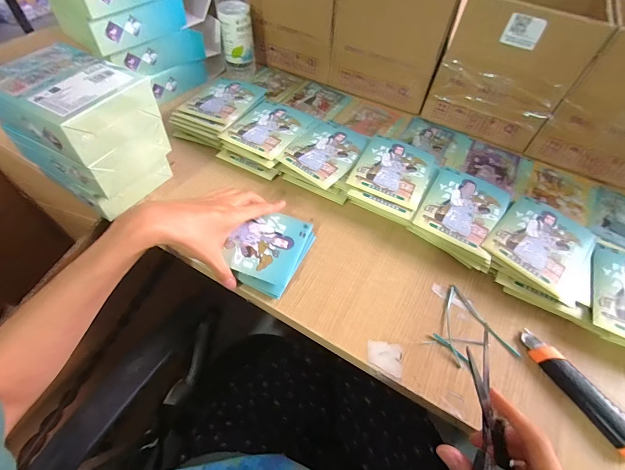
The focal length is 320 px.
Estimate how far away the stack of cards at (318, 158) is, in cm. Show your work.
Edge pixels: (282, 177), (368, 138)
True span: about 15.8 cm
Span in pixels = sqrt((368 - 282)^2 + (177 - 138)^2) = 94 px
Distance = focal length * true span / span in pixels = 320 * 15.8 / 94 = 53.8 cm
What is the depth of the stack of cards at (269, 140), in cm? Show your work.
Edge pixels: (288, 106), (239, 167)
True span: about 13.7 cm
Span in pixels = sqrt((288 - 239)^2 + (167 - 106)^2) = 78 px
Distance = focal length * true span / span in pixels = 320 * 13.7 / 78 = 56.2 cm
